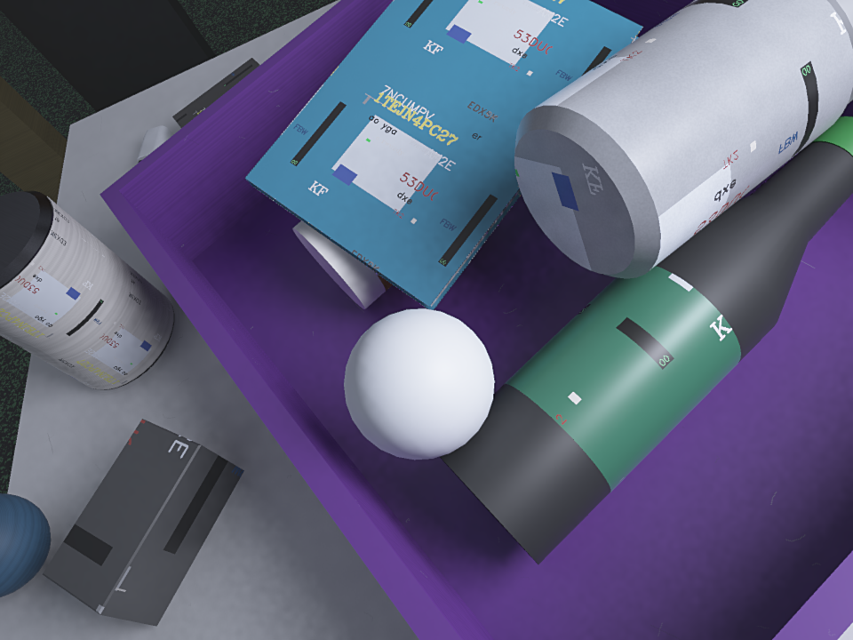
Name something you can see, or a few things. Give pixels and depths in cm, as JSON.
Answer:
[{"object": "ball", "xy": [418, 384], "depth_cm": 22.1}, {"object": "can", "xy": [75, 297], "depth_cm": 35.2}]

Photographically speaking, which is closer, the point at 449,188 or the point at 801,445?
the point at 801,445

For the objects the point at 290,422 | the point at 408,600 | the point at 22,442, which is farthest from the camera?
the point at 22,442

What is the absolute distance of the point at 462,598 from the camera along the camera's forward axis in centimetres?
27.8

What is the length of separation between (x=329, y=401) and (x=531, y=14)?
22.9cm

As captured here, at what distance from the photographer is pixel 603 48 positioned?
1.075 feet

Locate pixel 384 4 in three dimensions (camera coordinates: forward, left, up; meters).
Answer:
(0.429, 0.028, 0.206)

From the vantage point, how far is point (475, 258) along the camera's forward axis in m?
0.369

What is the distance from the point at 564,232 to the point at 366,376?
10.1cm

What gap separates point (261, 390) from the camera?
0.277 m

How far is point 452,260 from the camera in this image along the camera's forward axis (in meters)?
0.310

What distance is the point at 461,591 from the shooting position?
0.279 metres

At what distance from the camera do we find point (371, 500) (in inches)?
10.92

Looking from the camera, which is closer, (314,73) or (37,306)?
(37,306)

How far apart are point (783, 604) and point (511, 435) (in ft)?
0.384

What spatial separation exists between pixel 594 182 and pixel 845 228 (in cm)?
16.1

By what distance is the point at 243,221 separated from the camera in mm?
450

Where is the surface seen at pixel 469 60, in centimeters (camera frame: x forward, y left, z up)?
(33.8, -2.2, 13.4)
